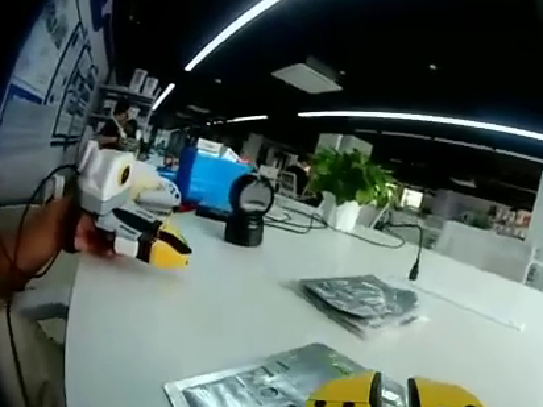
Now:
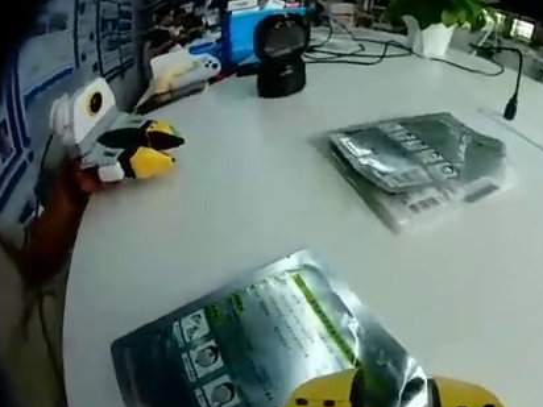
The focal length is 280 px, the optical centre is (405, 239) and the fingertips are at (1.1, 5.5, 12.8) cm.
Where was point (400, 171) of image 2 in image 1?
[357, 308]
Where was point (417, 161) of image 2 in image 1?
[365, 303]
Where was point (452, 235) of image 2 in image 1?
[398, 342]
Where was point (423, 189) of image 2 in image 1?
[374, 317]
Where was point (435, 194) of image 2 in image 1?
[382, 320]
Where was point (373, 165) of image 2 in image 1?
[340, 303]
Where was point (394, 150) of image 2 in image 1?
[350, 296]
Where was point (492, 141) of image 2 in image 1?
[406, 292]
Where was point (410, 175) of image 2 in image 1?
[364, 310]
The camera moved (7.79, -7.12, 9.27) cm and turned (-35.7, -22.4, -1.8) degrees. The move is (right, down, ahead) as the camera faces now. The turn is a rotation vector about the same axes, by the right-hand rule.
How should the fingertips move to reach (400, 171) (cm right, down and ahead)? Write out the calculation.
In image 1: (357, 308)
Lens distortion: small
Corrected for the turn = (357, 308) rotated by (35.7, 22.4, 1.8) degrees = (473, 124)
Shift in x = 473 − 400 = 73 px
Pixels from centre = 473 − 405 = 68 px
Depth = (focal length × move right − pixels from centre × move ahead) ÷ shift = (280 × 7.79 − 68 × 9.27) ÷ 73 = (2181.2 − 630.36) ÷ 73 = 1550.84 ÷ 73 = 21.2 cm
Right of the camera ≈ -0.5 cm
Down from the camera ≈ -5.3 cm
Offset = (right, down, depth) − fingertips = (-0.5, -5.3, 21.2) − (1.1, 5.5, 12.8) = (-1.6, -10.8, 8.4) cm
If I closed now, would that point be between the fingertips? no
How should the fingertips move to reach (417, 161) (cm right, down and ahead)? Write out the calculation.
In image 1: (365, 303)
Lens distortion: small
Corrected for the turn = (365, 303) rotated by (35.7, 22.4, 1.8) degrees = (482, 118)
Shift in x = 482 − 417 = 65 px
Pixels from centre = 482 − 405 = 77 px
Depth = (focal length × move right − pixels from centre × move ahead) ÷ shift = (280 × 7.79 − 77 × 9.27) ÷ 65 = (2181.2 − 713.79) ÷ 65 = 1467.41 ÷ 65 = 22.6 cm
Right of the camera ≈ 0.9 cm
Down from the camera ≈ -6.5 cm
Offset = (right, down, depth) − fingertips = (0.9, -6.5, 22.6) − (1.1, 5.5, 12.8) = (-0.2, -12.0, 9.8) cm
If I closed now, would that point be between the fingertips? no
